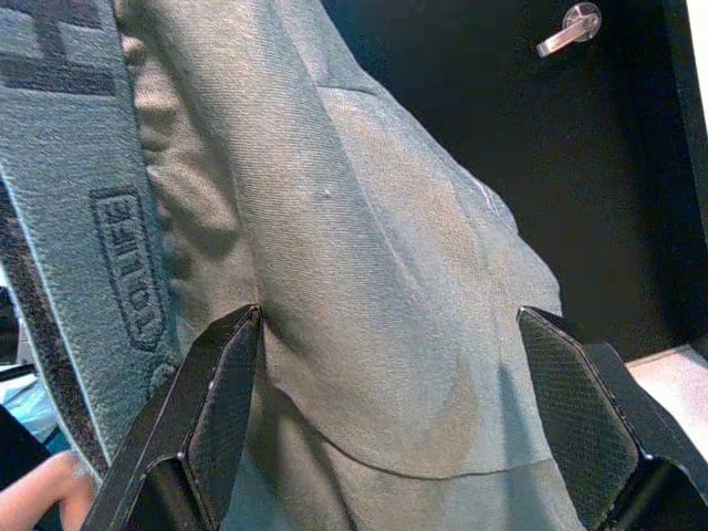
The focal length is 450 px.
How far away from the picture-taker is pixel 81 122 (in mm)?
96

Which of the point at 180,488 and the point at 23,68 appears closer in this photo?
the point at 180,488

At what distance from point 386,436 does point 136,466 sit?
63mm

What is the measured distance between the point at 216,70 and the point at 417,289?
70mm

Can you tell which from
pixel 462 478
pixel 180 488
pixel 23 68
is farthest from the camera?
pixel 462 478

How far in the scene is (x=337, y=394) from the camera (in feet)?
0.358

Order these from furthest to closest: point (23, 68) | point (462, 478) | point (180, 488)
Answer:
point (462, 478) → point (23, 68) → point (180, 488)

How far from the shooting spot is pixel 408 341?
0.343 ft

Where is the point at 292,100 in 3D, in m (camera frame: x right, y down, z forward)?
(-0.013, -0.034, 0.095)

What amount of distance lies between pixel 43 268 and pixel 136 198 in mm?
25

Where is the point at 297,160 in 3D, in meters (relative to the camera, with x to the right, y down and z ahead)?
(-0.012, -0.021, 0.093)

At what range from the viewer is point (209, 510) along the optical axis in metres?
0.078

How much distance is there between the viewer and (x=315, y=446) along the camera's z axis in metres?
0.115

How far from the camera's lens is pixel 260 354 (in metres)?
0.113

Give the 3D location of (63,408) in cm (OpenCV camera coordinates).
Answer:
(-5.4, 2.8, 8.4)

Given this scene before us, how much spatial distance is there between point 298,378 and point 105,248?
5.4 centimetres

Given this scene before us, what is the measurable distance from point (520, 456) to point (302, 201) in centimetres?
10.2

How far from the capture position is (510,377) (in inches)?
5.11

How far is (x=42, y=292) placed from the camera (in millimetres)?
85

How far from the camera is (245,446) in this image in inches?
4.41

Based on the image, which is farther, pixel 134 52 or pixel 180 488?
pixel 134 52

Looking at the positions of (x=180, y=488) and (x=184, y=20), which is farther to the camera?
(x=184, y=20)

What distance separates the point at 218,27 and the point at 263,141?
33mm
